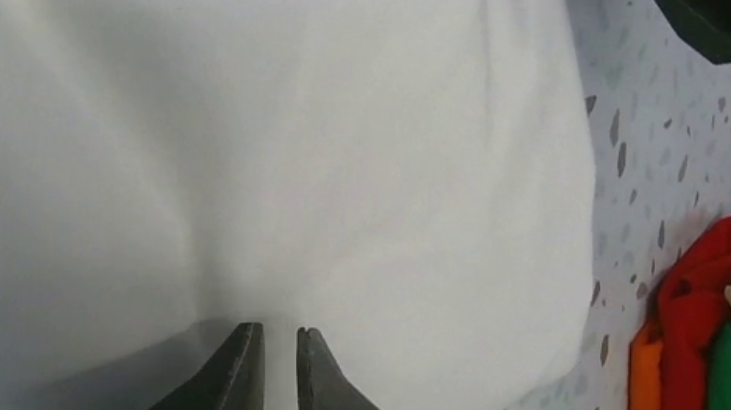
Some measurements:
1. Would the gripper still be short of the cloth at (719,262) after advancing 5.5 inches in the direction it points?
Yes
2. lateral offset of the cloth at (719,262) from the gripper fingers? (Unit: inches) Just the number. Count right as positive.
12.4
